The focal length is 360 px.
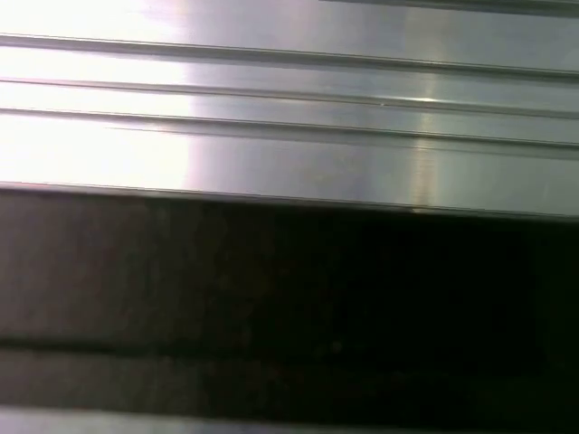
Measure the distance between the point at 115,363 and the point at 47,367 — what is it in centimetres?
3.2

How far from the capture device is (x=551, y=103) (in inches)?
7.37

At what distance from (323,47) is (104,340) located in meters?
0.181

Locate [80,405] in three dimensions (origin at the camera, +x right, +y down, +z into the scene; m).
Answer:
(-0.097, 0.086, 0.166)

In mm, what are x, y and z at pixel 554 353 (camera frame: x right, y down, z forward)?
(126, 62, 168)

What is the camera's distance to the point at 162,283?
16.8cm

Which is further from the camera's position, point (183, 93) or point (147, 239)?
point (183, 93)

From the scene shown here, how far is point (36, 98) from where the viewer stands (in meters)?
0.188

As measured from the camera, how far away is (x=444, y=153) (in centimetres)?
19.2

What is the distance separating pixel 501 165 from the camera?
0.190m

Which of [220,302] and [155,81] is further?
[155,81]

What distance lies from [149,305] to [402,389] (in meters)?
0.123

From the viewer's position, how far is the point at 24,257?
171 mm

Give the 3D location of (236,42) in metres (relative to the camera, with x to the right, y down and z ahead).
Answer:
(-0.027, -0.094, 0.187)

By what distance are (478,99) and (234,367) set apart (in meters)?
0.184

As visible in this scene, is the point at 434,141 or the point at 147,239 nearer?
the point at 147,239

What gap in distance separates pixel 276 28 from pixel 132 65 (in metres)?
0.079

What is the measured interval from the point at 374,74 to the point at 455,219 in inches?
3.38

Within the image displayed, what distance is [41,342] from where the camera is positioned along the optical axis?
0.167 m

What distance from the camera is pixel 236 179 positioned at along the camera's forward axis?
19.3cm

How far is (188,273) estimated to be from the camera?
16.8cm
